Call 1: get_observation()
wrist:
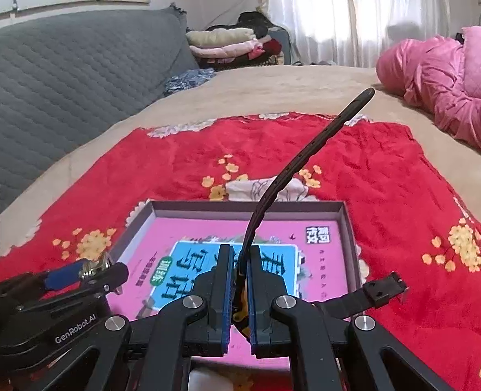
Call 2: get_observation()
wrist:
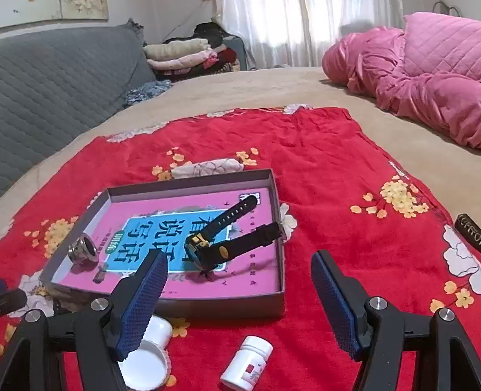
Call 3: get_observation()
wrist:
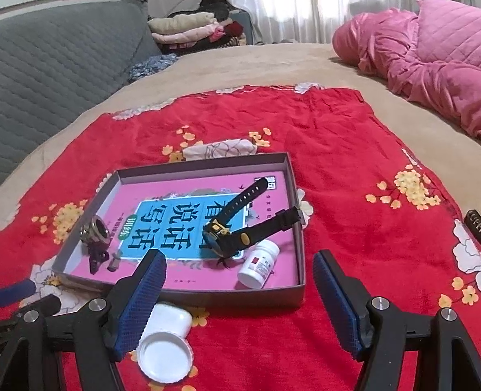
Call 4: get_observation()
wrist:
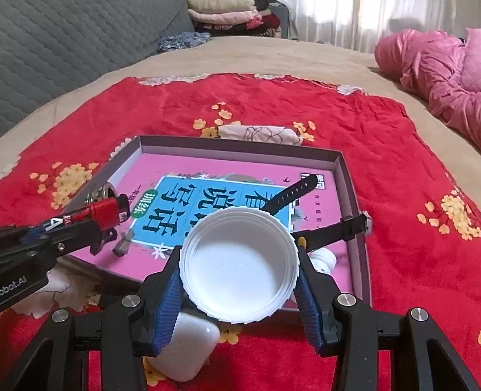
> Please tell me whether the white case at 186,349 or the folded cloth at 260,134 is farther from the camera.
folded cloth
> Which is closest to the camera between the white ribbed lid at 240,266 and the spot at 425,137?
white ribbed lid at 240,266
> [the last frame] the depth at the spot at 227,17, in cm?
150.2
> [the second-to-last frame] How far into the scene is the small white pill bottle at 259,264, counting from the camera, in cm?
23.1
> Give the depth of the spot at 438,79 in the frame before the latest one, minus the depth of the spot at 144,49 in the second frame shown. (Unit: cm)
-118.5
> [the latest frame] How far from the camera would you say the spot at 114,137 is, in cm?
40.5
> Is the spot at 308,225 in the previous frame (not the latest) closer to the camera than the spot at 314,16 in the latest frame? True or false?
True
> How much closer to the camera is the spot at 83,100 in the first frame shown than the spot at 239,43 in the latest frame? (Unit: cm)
47.0
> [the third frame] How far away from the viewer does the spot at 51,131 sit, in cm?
75.9
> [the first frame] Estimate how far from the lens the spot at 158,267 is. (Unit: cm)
31.3
